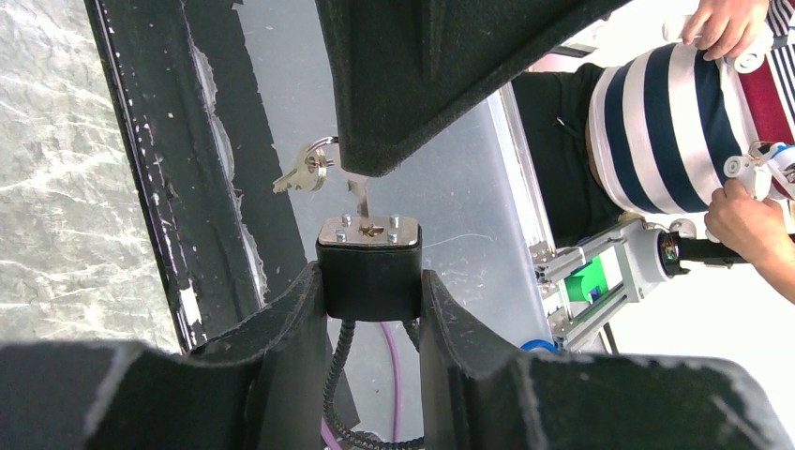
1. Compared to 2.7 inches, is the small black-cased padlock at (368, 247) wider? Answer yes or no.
no
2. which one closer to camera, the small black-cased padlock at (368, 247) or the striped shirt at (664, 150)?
the small black-cased padlock
